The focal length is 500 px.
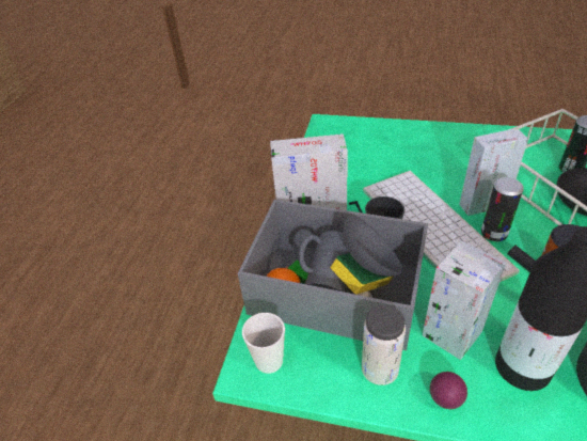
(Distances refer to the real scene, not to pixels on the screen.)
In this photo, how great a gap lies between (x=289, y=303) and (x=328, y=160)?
0.930ft

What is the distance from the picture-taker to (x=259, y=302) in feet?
2.97

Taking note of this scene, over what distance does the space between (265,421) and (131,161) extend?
173.9cm

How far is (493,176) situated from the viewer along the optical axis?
3.402 feet

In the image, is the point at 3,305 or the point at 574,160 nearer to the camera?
the point at 574,160

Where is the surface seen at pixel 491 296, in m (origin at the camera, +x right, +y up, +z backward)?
(0.313, -0.120, -0.795)

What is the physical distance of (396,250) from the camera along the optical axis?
3.235 feet

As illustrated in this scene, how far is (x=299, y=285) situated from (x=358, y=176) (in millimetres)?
468

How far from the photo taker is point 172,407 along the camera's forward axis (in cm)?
174.1

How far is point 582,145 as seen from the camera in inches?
43.87

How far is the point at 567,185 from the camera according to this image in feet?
3.70

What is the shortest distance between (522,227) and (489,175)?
0.458 feet

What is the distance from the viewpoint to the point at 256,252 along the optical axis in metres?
0.93

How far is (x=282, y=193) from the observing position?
3.310 ft

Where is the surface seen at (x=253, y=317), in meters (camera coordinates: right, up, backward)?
(-0.067, -0.162, -0.827)

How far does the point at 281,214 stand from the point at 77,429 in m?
1.24

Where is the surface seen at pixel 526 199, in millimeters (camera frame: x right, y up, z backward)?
(515, 47, -1116)

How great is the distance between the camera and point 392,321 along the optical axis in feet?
2.43

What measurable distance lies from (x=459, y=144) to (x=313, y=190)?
0.49m
